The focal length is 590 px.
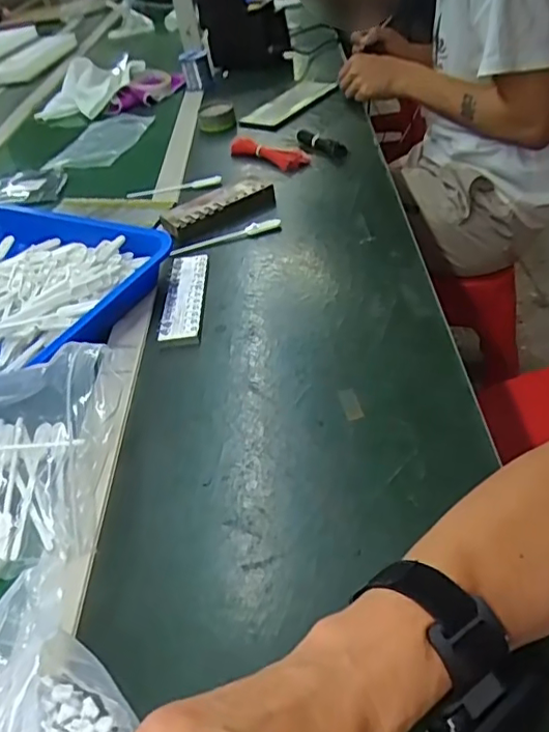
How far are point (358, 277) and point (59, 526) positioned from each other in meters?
0.37

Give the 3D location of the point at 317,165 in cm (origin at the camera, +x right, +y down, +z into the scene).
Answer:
(5.7, -26.5, 77.7)

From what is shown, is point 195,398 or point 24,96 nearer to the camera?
point 195,398

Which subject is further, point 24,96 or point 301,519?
point 24,96

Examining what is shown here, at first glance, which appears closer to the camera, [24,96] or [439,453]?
[439,453]

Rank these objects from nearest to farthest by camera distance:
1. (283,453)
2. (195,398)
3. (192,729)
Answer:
(192,729)
(283,453)
(195,398)

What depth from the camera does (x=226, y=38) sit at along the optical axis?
1.05 meters

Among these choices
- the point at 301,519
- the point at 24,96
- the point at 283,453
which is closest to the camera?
the point at 301,519

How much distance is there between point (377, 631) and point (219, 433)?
0.806ft

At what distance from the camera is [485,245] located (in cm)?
101.3

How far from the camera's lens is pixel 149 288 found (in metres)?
0.63

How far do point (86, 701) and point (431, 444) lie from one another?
0.924ft

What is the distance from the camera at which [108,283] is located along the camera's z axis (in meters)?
0.59

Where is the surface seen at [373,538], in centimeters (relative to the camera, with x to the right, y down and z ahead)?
(6.6, 11.5, 39.1)

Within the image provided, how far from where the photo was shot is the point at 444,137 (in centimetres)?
92.5

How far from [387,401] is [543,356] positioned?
3.966 feet

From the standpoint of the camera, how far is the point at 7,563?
406mm

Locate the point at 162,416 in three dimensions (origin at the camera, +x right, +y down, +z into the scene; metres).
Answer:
(-0.098, 0.044, 0.512)

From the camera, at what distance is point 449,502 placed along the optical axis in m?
0.40

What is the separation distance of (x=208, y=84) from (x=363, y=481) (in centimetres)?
87.3

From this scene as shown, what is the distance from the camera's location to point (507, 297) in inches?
45.67

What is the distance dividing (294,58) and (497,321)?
2.137 ft

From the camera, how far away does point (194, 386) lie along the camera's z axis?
528 millimetres
